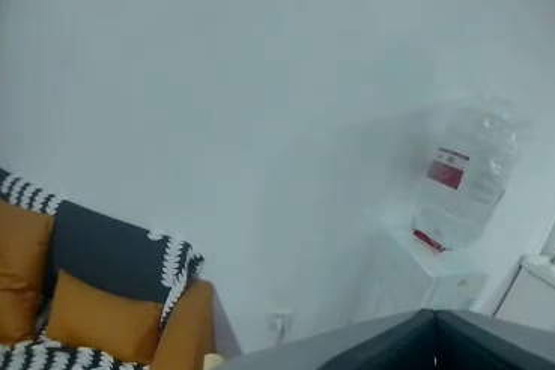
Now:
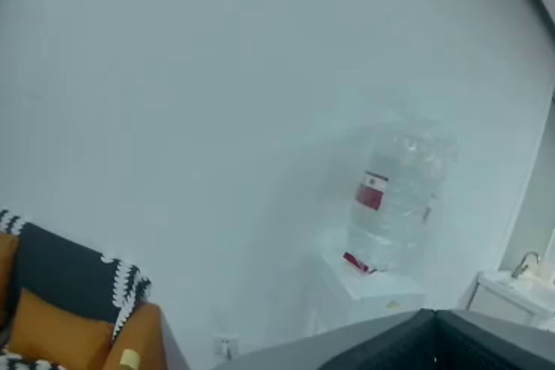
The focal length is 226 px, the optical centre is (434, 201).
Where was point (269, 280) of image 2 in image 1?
[333, 256]
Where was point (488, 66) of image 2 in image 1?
[550, 48]
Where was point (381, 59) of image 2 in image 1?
[454, 33]
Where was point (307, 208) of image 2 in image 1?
[376, 183]
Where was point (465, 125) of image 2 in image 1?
[527, 107]
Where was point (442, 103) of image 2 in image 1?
[509, 83]
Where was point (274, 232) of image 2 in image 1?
[342, 207]
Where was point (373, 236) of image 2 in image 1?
[449, 215]
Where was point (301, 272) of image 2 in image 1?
[364, 249]
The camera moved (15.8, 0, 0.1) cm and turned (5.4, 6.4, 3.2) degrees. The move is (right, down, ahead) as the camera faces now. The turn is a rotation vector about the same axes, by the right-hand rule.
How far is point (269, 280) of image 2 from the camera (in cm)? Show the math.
In image 1: (333, 256)
Lens distortion: too large to triangulate
Depth ≈ 66.6 cm
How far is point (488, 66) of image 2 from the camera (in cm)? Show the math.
In image 1: (550, 48)
Lens distortion: too large to triangulate
Depth ≈ 112.9 cm
